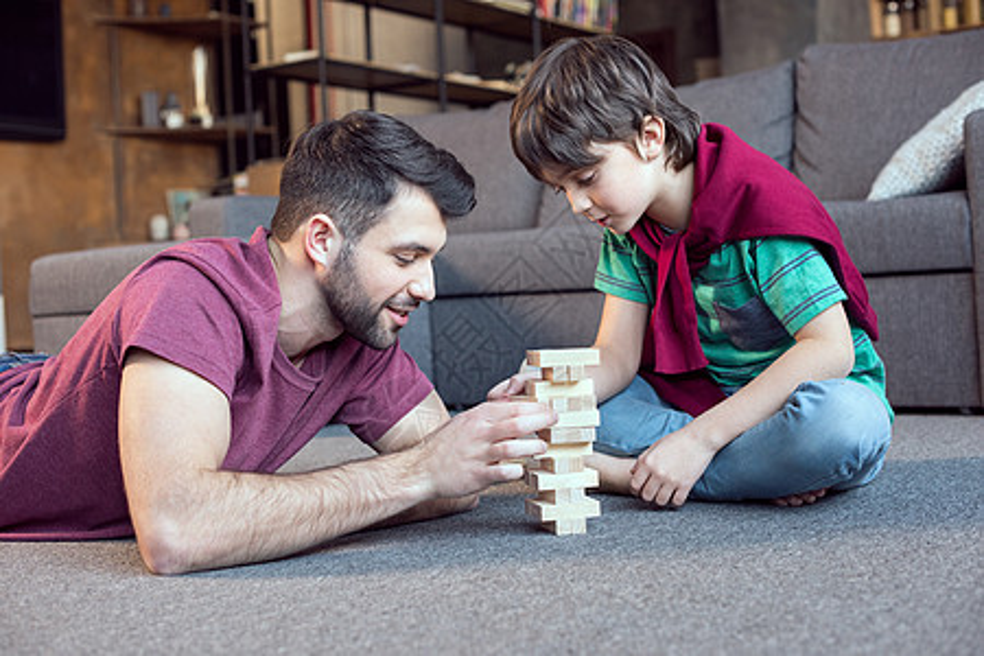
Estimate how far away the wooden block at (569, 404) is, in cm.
123.4
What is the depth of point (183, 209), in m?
6.086
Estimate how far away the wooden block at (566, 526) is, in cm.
124.4
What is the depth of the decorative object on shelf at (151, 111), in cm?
616.8
